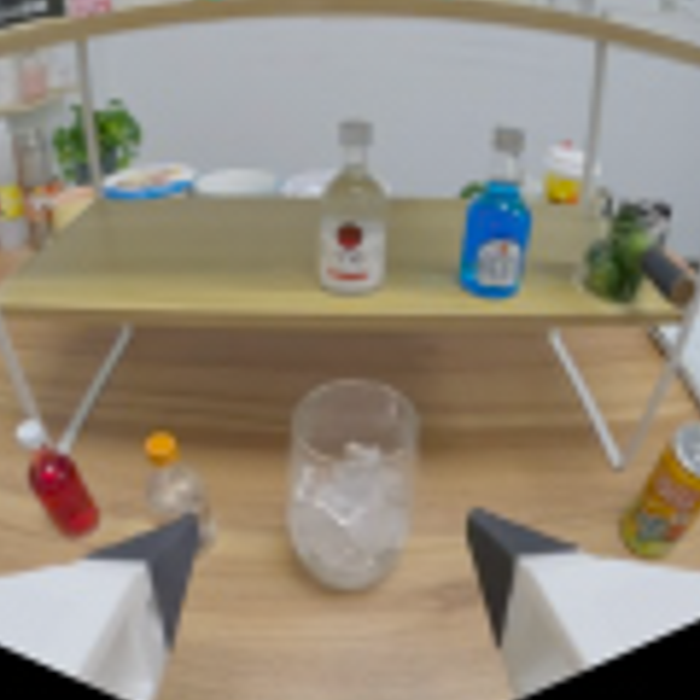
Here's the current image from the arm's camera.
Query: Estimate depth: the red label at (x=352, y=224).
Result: approximately 10.6 inches
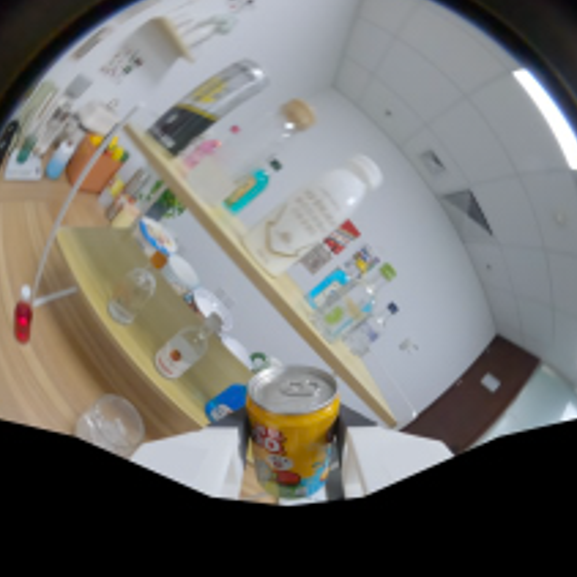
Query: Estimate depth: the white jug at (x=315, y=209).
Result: approximately 7.8 inches
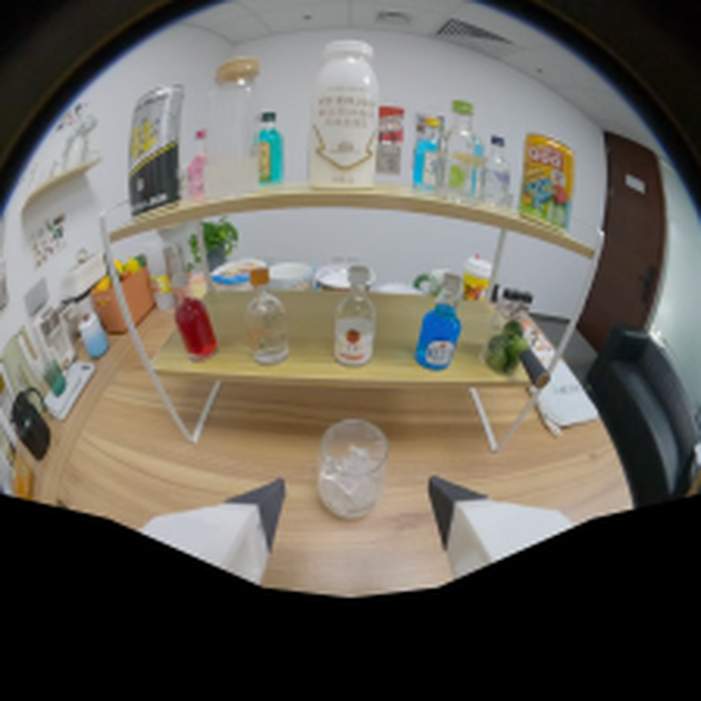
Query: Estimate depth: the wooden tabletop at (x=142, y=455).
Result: approximately 12.6 inches
